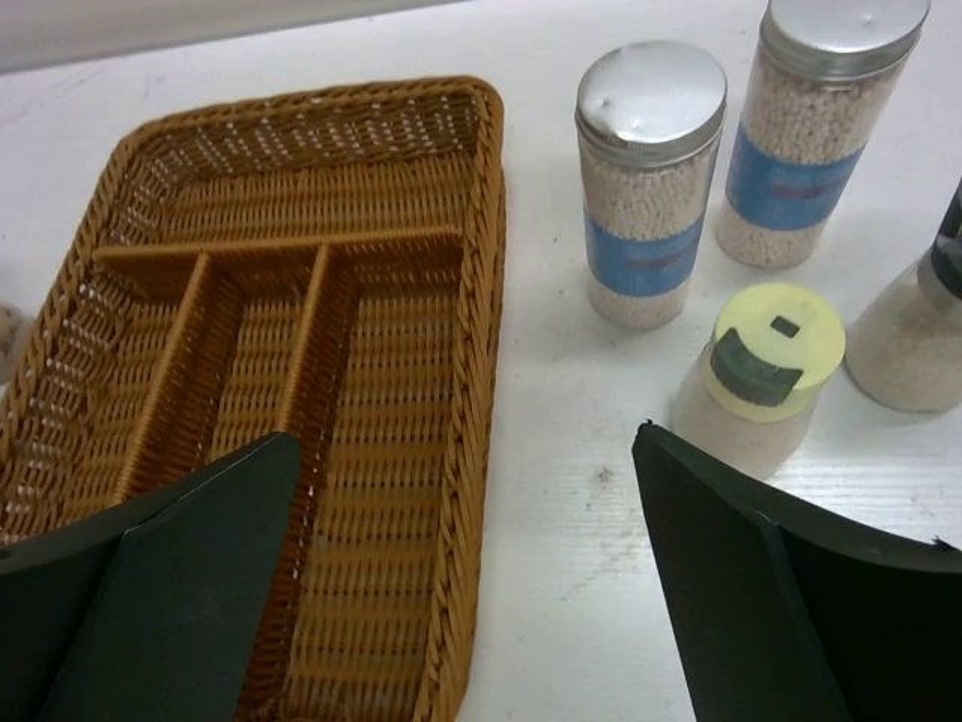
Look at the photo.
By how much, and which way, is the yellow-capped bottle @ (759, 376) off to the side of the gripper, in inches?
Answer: 4.2 in right, approximately.
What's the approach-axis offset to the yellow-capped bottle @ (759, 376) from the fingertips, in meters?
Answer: Roughly 0.055 m ahead of the tips.
